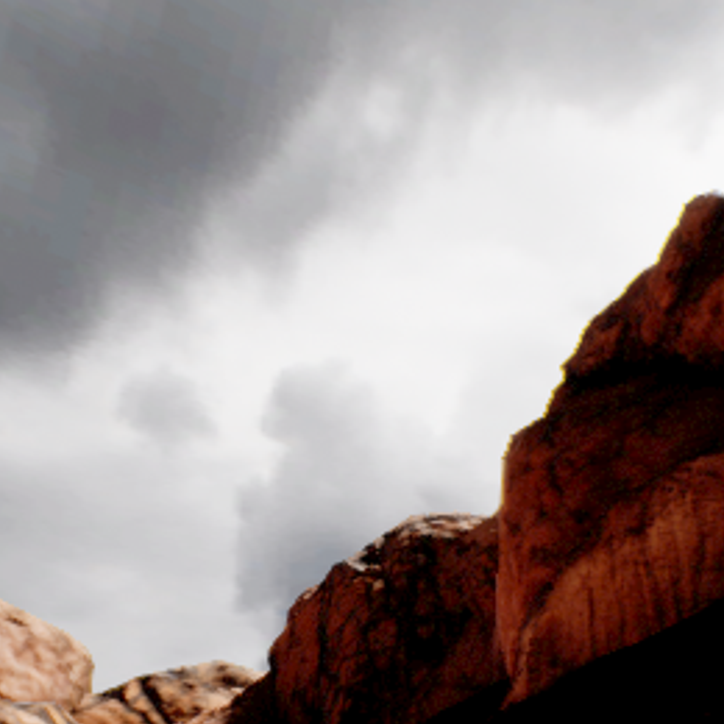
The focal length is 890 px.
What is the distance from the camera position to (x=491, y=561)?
116 feet

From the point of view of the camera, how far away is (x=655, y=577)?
16.5 metres

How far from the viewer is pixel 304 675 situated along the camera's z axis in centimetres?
3854

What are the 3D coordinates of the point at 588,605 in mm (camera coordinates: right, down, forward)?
(4365, 4835, 17265)

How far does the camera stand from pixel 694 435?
1850 centimetres

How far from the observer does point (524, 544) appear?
19.8 meters

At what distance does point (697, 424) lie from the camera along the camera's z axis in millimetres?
18580

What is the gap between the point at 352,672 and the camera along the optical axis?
113 ft

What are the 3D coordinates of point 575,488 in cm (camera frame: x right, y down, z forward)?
(436, 280, 1896)

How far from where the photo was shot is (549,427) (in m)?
19.9

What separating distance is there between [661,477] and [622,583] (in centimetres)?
209

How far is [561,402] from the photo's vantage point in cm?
2297

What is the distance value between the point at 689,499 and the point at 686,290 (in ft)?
15.9

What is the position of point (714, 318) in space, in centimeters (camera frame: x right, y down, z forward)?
(673, -58, 1872)

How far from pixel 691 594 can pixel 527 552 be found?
4200 millimetres
